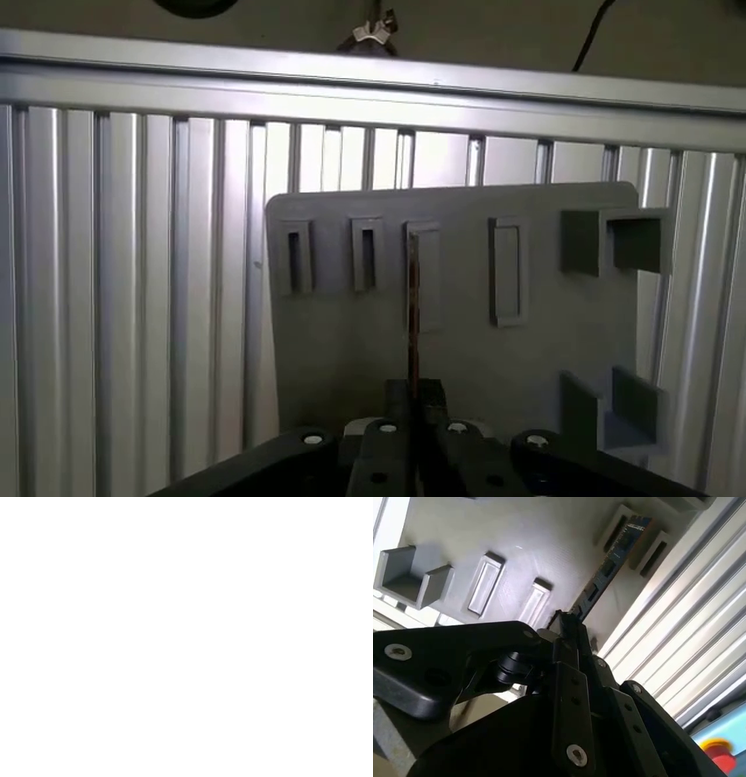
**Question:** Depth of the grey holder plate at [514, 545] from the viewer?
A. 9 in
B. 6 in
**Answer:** A

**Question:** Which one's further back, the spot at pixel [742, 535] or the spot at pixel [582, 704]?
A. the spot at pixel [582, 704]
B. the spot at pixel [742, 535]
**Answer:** B

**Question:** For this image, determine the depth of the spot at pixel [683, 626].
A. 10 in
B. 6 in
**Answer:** A

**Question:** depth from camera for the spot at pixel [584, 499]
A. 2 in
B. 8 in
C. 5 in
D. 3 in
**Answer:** B

